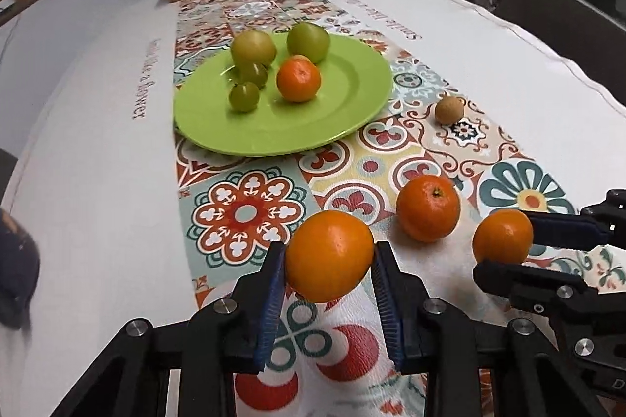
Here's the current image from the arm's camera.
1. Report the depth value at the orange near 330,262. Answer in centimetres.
10.3 cm
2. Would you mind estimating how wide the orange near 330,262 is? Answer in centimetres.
3.2 cm
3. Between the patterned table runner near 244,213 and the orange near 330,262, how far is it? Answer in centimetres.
12.1 cm
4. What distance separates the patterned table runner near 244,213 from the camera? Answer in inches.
8.2 in
